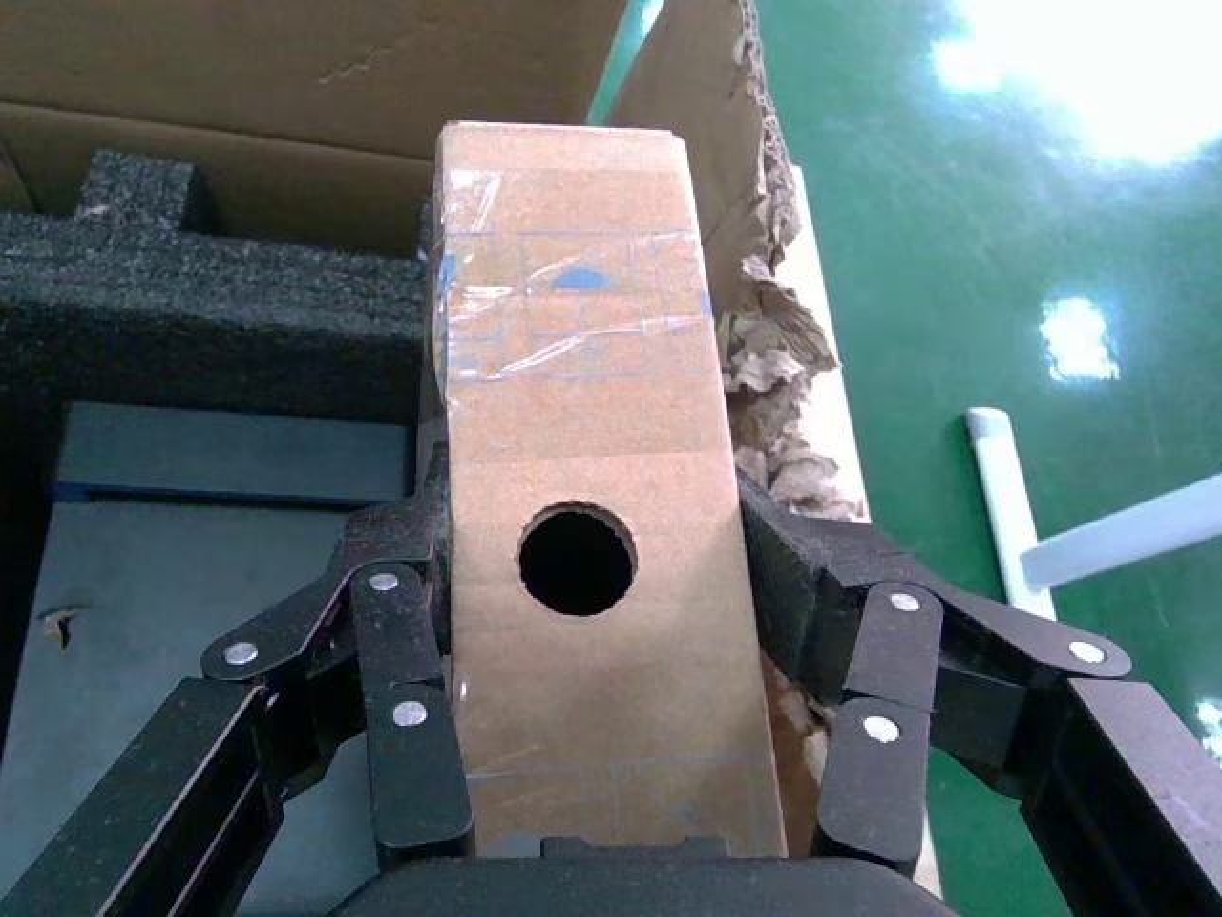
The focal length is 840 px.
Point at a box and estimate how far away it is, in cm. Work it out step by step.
Location: (608, 679)
Endpoints: (451, 509), (732, 475)
Span in pixels = sqrt((732 - 451)^2 + (509 - 475)^2) = 283 px
Physical span: about 4.9 cm
Distance = focal length * physical span / span in pixels = 840 * 4.9 / 283 = 14.5 cm
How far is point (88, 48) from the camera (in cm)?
31.9
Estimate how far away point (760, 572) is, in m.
0.142
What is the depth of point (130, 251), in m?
0.330
